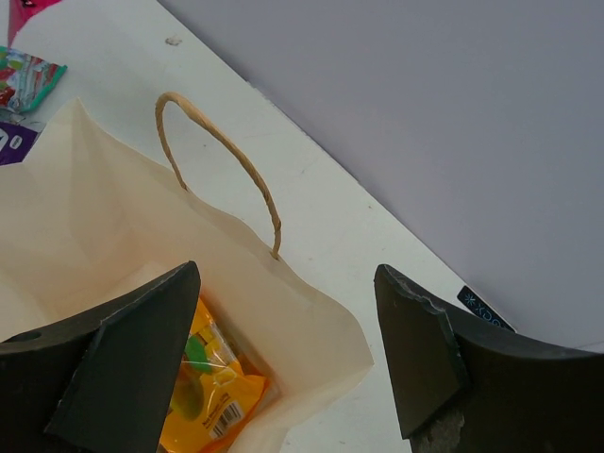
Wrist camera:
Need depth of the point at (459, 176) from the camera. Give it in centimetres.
approx. 54 cm
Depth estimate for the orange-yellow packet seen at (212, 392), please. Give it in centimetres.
approx. 40 cm
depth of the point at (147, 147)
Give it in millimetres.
approx. 600 mm
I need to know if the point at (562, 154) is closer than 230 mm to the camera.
no
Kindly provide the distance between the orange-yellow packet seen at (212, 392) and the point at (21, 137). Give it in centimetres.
approx. 47 cm
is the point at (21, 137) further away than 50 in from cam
no
